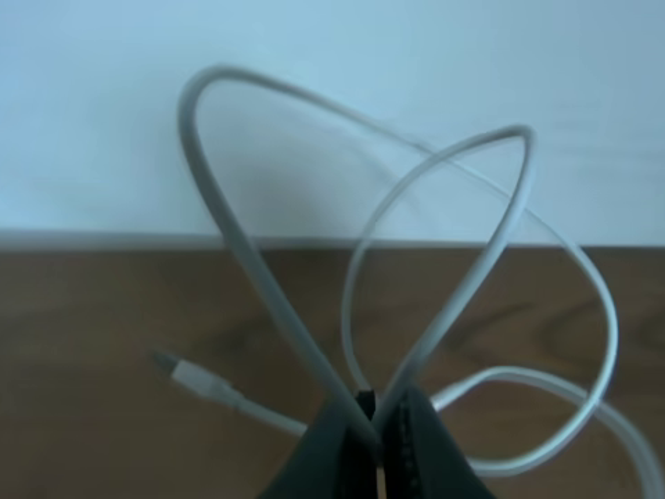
### What's the 3D distance the spot at pixel <614, 250> to the spot at pixel <351, 100>? Give it in centimetres. No need to be exact. Answer in a sentence.
My estimate is 37 cm.

### Can you tell how far the spot at pixel <585, 434> is from the camera? Give it in centimetres. No need to be exact. Tell me briefly.
Depth: 37 cm.

### What's the depth to the spot at pixel <165, 53>? Give it in centimetres. No need to be exact. Tell me briefly.
Looks like 27 cm.

### Okay, the spot at pixel <614, 250> versus the spot at pixel <351, 100>: which one's closer to the camera? Answer in a sentence.
It's the spot at pixel <351, 100>.

### Estimate how far from the lens the spot at pixel <387, 38> is. Give it in centimetres. No need to be exact. Answer in a sentence.
It's roughly 26 cm from the lens.

### What's the 3D distance the spot at pixel <585, 434> to the spot at pixel <387, 38>? Give it in centimetres. No need to be exact. Tell me briefly.
approx 36 cm

### If I'm looking through this camera, how far away is the spot at pixel <502, 165>? Give it in centimetres. No need to be exact. Answer in a sentence.
It's roughly 36 cm from the lens.

